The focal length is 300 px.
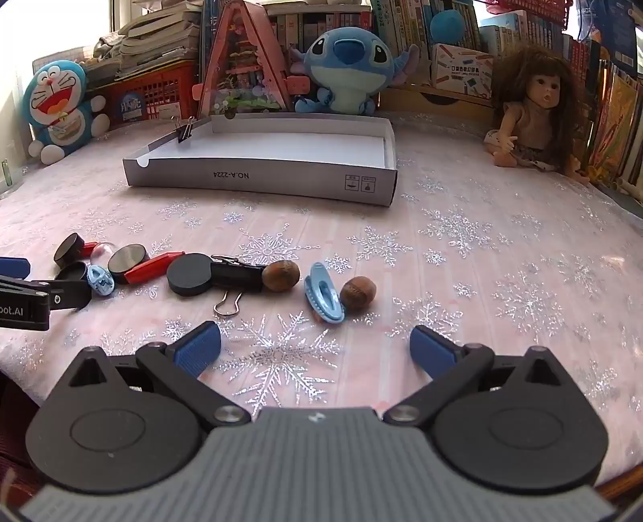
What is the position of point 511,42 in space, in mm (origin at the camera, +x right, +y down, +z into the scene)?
(381, -419, 381)

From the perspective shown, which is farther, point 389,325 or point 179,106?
point 179,106

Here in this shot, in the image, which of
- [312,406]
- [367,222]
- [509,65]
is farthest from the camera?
[509,65]

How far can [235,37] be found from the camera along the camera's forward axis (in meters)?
0.390

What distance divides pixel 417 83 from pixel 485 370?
1.905 feet

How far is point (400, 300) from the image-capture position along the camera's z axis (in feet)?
0.580

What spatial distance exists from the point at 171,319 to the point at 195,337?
62mm

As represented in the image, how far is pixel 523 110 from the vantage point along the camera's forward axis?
376mm

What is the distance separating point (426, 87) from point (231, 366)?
57.0cm

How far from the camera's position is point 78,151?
0.480 m

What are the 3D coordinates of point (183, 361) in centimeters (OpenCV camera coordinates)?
(-4.7, 3.7, 9.3)

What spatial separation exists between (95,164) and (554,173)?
79.3 centimetres

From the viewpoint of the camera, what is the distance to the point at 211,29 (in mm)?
452

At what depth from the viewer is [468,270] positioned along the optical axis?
0.198 m

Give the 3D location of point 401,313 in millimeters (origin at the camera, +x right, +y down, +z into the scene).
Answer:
(49, 34, 169)

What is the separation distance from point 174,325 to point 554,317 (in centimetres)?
24.9

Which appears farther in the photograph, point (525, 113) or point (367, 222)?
point (525, 113)

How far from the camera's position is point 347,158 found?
0.351 meters

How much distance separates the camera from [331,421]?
0.054 metres

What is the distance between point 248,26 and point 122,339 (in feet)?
1.536

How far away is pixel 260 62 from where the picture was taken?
0.419 metres

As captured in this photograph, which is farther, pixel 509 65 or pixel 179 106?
pixel 179 106

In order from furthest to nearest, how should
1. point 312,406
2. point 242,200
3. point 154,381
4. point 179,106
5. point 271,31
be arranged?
point 179,106 → point 271,31 → point 242,200 → point 312,406 → point 154,381
